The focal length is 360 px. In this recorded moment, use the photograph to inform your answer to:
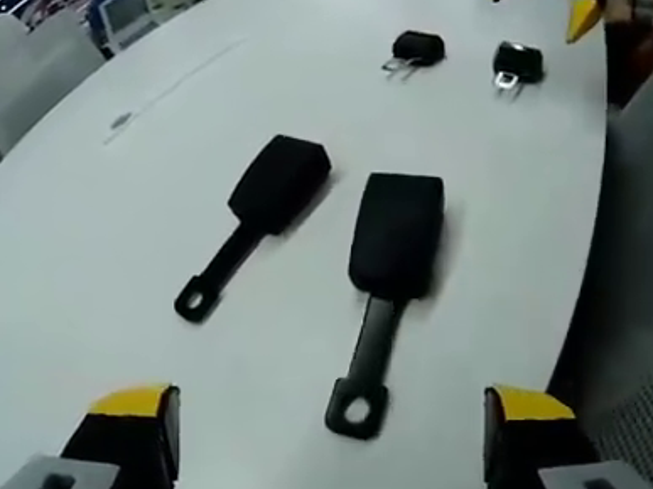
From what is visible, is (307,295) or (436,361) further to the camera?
(307,295)

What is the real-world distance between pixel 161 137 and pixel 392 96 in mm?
280

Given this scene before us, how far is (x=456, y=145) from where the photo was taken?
0.871 feet

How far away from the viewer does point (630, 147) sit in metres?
0.21

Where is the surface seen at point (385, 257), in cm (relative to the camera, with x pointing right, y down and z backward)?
(3.2, 0.7, -19.5)

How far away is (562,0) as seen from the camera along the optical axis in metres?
0.41

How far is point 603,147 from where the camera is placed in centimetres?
22.6

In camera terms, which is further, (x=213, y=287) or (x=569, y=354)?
(x=213, y=287)

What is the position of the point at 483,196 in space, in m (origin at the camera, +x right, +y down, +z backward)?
(0.110, -0.032, -0.232)

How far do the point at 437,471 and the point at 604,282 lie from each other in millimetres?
160

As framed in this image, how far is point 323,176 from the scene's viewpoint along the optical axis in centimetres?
26.5

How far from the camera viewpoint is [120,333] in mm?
238

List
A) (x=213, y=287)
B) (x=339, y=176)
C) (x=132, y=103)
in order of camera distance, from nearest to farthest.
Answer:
(x=213, y=287)
(x=339, y=176)
(x=132, y=103)

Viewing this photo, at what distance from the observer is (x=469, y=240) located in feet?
0.71

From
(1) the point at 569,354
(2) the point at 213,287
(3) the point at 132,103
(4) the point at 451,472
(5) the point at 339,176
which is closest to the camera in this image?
(4) the point at 451,472

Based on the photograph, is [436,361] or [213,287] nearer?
[436,361]

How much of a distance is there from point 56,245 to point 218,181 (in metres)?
0.23

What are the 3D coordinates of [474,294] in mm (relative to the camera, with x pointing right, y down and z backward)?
(86, 30, -194)

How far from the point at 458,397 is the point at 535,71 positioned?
0.31m

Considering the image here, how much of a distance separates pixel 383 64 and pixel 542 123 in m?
0.19

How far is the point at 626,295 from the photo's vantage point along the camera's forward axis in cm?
16.8

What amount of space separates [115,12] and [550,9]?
7.355ft

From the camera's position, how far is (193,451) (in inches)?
6.95
